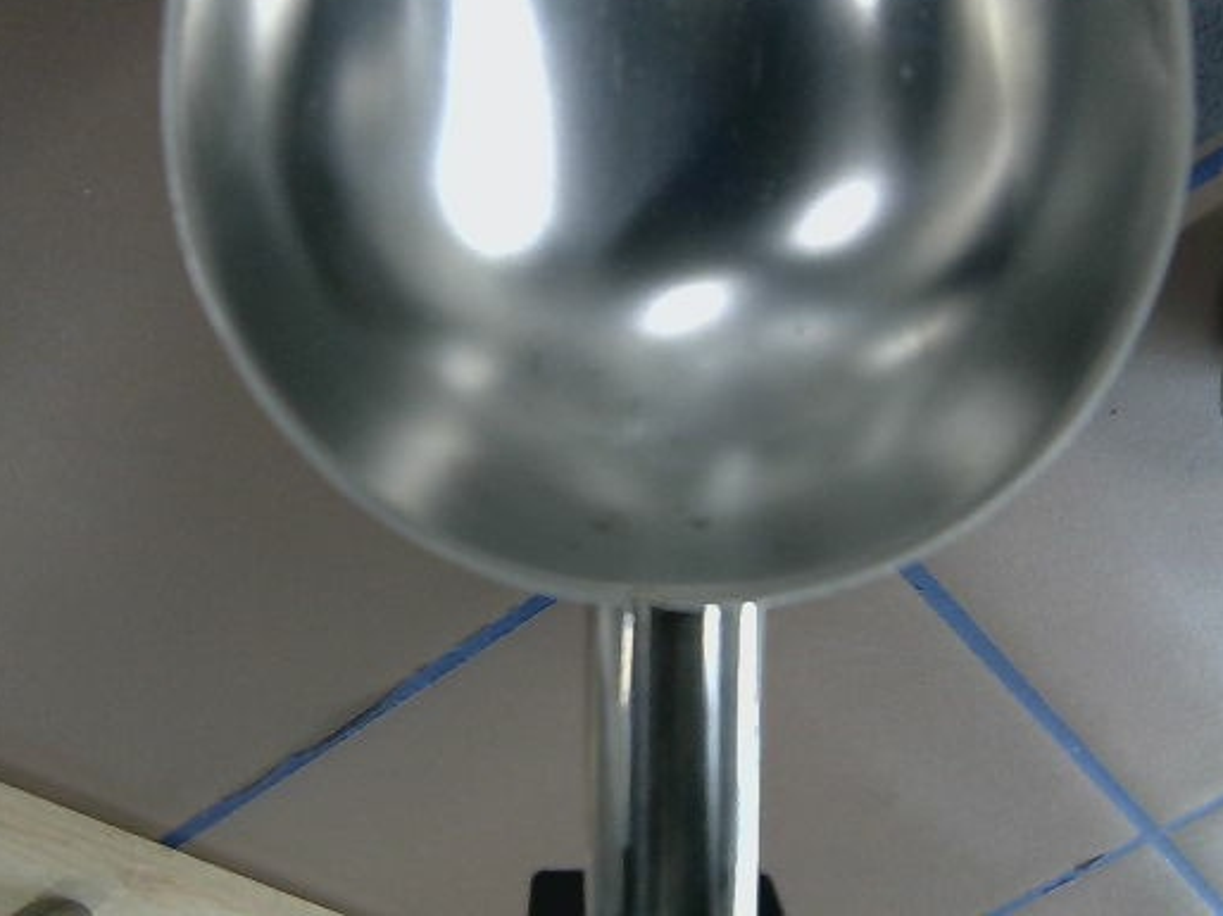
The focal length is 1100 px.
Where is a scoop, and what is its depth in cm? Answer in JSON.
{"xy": [676, 160], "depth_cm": 12.0}
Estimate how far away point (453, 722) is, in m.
0.477
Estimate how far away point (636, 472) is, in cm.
11.5
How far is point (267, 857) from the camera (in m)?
0.514
